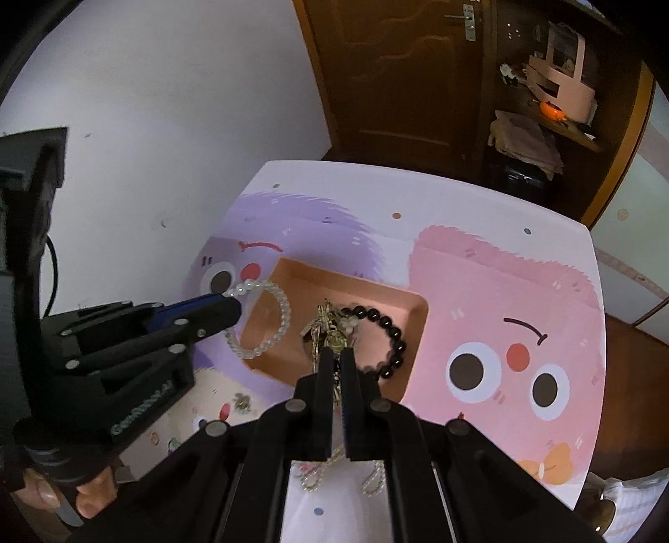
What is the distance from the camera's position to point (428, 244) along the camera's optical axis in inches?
12.84

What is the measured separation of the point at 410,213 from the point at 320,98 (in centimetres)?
129.2

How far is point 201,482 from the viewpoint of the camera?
0.045 metres

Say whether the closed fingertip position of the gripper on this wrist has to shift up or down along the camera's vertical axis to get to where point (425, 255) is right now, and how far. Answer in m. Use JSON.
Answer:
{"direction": "up", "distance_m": 0.080}

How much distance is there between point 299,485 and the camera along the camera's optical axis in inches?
8.41

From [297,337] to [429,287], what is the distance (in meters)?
0.168

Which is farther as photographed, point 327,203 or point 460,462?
point 327,203

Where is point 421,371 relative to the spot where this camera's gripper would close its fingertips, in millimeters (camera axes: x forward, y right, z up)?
(125, 92, -53)

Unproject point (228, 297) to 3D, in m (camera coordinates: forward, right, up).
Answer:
(0.153, -0.068, -0.006)

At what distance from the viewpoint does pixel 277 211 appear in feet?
1.333

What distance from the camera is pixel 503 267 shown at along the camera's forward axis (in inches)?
11.41

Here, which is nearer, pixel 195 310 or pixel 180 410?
pixel 195 310

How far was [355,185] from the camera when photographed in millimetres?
403

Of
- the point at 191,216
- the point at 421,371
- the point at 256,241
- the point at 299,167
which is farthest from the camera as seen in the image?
the point at 191,216

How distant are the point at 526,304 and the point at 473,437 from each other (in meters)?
0.285

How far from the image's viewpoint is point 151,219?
62.3 cm

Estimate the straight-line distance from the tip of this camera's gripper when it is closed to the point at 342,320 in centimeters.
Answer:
13.9

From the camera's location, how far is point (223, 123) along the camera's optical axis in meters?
0.732

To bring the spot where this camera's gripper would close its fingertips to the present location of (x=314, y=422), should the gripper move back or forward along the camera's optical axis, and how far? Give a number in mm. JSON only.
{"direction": "back", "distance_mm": 54}

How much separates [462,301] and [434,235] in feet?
0.340

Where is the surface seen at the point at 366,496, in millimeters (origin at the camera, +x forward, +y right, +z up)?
(198, 32, -216)

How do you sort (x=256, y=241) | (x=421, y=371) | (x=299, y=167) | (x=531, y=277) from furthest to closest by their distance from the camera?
(x=299, y=167)
(x=256, y=241)
(x=531, y=277)
(x=421, y=371)

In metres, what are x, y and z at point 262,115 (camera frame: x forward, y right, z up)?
(0.880, -0.311, 0.736)

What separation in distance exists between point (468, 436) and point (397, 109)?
57.22 inches

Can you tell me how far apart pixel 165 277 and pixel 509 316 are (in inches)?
36.72

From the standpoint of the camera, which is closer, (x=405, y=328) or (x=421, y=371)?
(x=421, y=371)

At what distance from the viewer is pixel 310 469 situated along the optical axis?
22.1cm
